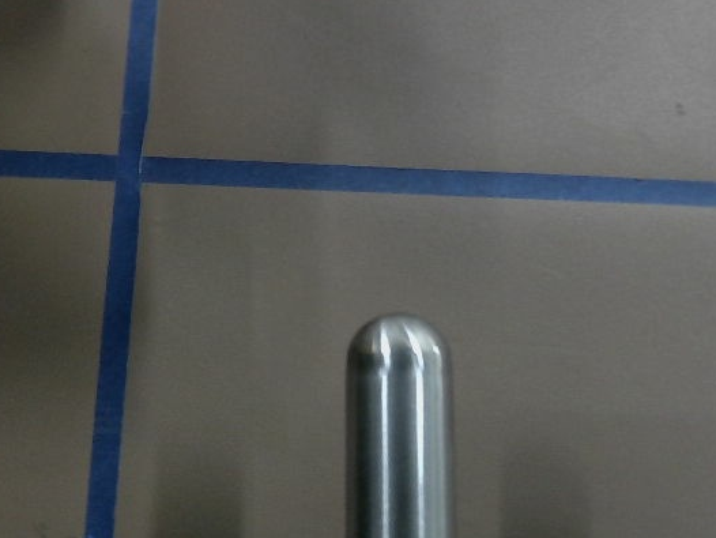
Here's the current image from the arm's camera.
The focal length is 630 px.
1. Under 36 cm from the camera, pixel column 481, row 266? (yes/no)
Yes.
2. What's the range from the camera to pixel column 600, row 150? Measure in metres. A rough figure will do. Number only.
0.24
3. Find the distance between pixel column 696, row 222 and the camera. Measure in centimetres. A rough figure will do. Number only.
24
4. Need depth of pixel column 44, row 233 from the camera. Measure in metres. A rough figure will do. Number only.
0.23
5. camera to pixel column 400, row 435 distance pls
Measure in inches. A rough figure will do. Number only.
7
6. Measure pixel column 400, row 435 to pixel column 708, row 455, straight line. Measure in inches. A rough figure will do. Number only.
5
